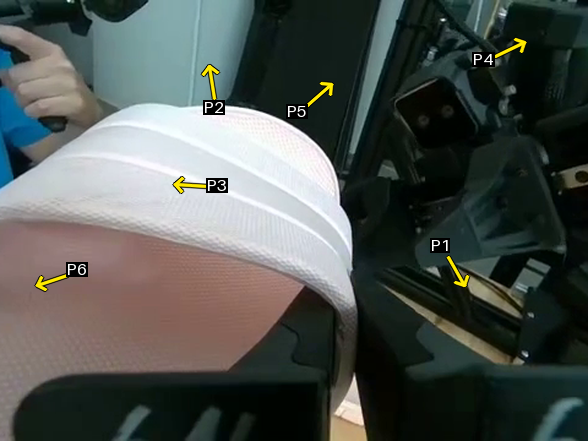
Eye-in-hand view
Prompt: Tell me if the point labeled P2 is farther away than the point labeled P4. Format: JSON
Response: {"answer": true}

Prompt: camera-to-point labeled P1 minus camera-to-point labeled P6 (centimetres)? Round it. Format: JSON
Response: {"answer_cm": 47}

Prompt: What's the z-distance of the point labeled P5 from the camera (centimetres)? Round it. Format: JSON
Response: {"answer_cm": 280}

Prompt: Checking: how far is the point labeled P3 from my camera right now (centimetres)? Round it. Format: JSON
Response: {"answer_cm": 9}

